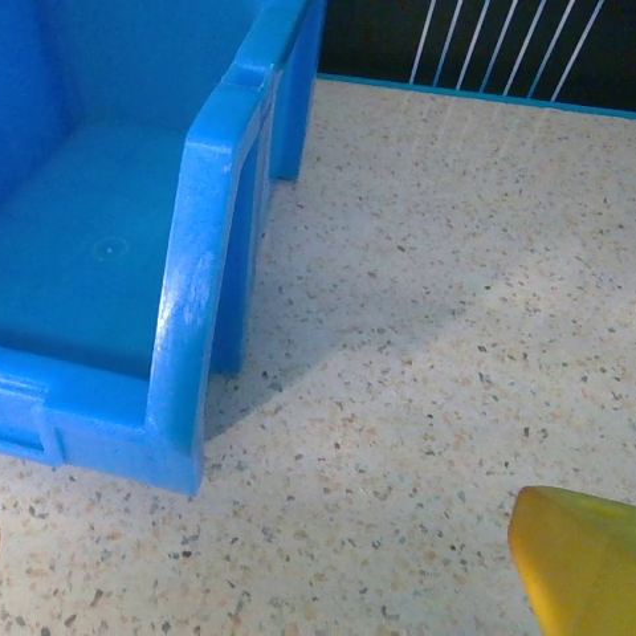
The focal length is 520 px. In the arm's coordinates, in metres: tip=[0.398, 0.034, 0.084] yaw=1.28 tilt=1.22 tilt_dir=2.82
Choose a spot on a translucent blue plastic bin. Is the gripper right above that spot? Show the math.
Translucent blue plastic bin: pixel (47, 171)
Going straight down, the gripper lands at: (235, 621)
Gap right in the picture ≈ -0.104 m
Gap up in the picture ≈ 0.210 m
Picture right, in the arm's axes = (cos(yaw), sin(yaw)) = (cos(1.28), sin(1.28)) = (0.287, 0.958)
Picture up, in the arm's axes = (-sin(yaw), cos(yaw)) = (-0.958, 0.287)
Move = gap right · picture right + gap up · picture up = -0.104 · (0.287, 0.958) + 0.210 · (-0.958, 0.287) = (-0.231, -0.039) m
Target = tip + move = (0.398, 0.034) + (-0.231, -0.039) = (0.167, -0.005) m
Length of the move = √((-0.231)² + (-0.039)²) = 0.234 m
Lined up (within 0.02 m)? 0.234 ≥ 0.02, so no
